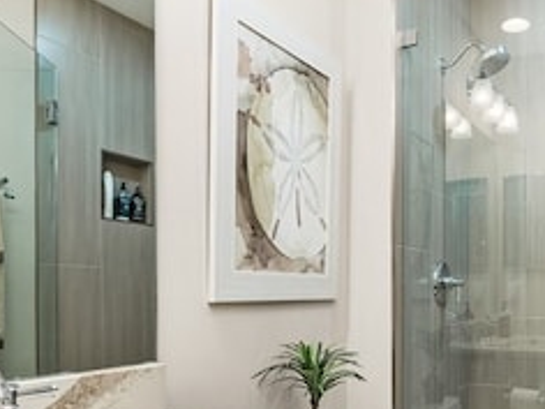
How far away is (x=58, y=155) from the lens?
4.34ft

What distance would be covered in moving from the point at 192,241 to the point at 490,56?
50.7 inches

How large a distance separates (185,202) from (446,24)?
1250mm

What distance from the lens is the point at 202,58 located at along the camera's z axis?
1.63 meters

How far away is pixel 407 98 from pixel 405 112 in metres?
0.05

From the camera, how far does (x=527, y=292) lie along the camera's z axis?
6.65 ft

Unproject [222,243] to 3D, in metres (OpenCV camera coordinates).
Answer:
(-0.11, 0.10, 1.59)

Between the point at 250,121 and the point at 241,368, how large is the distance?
644 millimetres

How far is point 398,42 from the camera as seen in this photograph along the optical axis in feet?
7.16

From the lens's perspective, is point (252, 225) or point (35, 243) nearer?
point (35, 243)

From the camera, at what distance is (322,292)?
1951mm

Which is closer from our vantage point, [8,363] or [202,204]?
[8,363]

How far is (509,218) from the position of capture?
6.86 ft

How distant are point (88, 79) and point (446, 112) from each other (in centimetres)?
130

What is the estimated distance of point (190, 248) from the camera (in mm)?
1536

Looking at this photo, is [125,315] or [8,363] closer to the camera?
[8,363]

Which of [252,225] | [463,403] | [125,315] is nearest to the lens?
[125,315]

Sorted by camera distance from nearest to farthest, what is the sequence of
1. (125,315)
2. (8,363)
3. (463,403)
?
1. (8,363)
2. (125,315)
3. (463,403)

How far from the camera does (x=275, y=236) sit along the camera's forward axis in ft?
5.83

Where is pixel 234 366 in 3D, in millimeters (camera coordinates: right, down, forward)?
(-89, 418, 1612)

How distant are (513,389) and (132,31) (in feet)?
5.22

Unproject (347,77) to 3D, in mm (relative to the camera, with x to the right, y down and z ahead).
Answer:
(277, -424, 2237)

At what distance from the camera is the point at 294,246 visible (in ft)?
6.09
